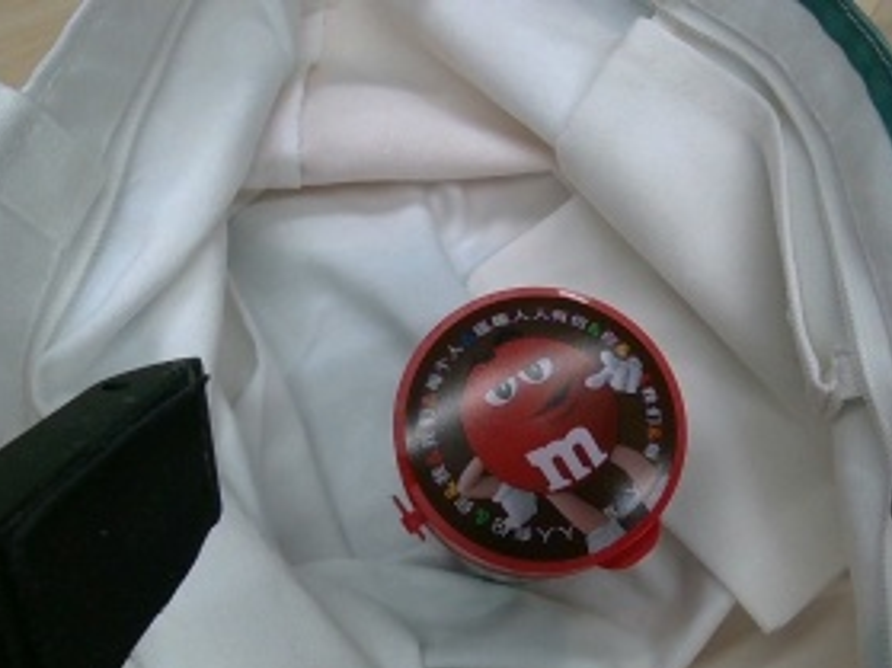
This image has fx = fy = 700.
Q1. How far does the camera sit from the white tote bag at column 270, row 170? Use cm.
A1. 23.0 cm

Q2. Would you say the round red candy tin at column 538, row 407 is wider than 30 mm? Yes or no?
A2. Yes

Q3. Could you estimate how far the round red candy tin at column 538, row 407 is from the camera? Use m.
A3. 0.150 m

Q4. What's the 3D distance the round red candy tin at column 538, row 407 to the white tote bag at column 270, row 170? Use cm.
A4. 14.0 cm

